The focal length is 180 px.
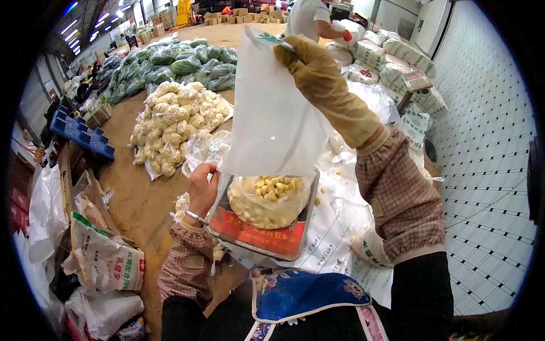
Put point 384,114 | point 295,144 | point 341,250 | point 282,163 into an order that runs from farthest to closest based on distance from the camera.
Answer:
point 384,114
point 341,250
point 282,163
point 295,144

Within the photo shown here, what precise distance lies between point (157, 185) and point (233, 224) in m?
1.377

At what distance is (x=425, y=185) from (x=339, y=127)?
0.146 meters

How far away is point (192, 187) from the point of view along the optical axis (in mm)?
309

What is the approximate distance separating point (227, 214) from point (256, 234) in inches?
4.17

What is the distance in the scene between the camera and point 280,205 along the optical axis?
18.30 inches

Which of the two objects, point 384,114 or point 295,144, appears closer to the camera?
point 295,144

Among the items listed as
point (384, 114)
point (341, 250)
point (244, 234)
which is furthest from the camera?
point (384, 114)

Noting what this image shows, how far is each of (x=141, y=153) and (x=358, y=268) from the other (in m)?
2.109

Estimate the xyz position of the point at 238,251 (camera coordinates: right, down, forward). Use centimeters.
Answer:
(-25.6, 49.3, 113.3)

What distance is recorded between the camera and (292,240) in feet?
1.585

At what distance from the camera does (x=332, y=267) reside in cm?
52.4

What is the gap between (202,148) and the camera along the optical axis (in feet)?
3.475

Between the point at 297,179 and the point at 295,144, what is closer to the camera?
the point at 295,144

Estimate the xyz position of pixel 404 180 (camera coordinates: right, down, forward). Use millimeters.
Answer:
(162, 0, 175)

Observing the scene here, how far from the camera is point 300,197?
487 millimetres

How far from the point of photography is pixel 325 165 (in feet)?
2.381

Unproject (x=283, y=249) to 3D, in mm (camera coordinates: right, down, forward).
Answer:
(24, 194, 466)

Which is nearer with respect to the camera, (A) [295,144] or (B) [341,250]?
(A) [295,144]

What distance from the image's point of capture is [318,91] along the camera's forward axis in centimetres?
17.5

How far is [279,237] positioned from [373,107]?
0.816 meters

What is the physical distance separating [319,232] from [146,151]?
166.5 centimetres

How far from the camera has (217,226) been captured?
0.486 metres
